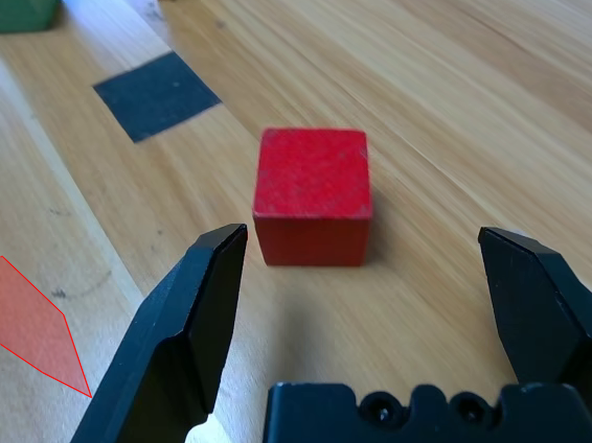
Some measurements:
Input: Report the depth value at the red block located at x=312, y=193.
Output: Roughly 137 mm.
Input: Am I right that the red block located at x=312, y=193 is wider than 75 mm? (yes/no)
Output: No.
